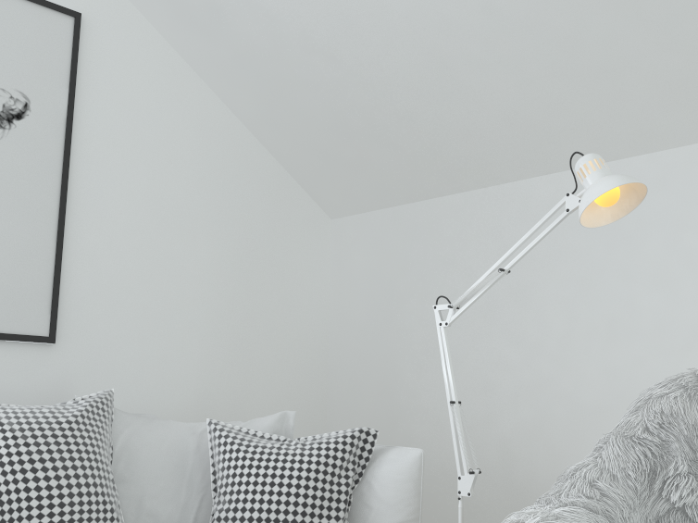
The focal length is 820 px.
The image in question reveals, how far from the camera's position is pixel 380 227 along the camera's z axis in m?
3.18

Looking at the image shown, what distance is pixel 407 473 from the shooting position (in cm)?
204

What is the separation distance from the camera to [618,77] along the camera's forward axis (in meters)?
2.26

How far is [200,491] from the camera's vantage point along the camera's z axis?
215 cm

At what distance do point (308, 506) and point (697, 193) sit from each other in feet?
4.51

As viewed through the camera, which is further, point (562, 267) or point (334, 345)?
point (334, 345)

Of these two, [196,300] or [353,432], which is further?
[196,300]

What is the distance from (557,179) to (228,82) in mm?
1211

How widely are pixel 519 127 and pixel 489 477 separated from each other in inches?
44.5

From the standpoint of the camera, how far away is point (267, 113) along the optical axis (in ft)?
9.86

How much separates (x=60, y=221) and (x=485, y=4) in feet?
4.67

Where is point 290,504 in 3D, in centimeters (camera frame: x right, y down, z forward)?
(-14, 59, 199)

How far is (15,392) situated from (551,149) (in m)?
1.78

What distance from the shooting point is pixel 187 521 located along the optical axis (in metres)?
2.11

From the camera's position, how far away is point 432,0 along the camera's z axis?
7.57 ft

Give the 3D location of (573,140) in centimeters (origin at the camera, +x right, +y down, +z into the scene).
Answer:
(69, -37, 251)

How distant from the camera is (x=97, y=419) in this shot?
2092 millimetres

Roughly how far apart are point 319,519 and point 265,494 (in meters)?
0.15

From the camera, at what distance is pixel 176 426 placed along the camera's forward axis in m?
2.27

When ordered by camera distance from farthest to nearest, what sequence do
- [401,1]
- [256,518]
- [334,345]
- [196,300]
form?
1. [334,345]
2. [196,300]
3. [401,1]
4. [256,518]

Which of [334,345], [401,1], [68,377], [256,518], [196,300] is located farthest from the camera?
[334,345]

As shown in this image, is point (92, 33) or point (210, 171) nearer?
point (92, 33)

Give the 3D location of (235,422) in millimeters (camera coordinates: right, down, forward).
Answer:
(-323, 459, 2338)
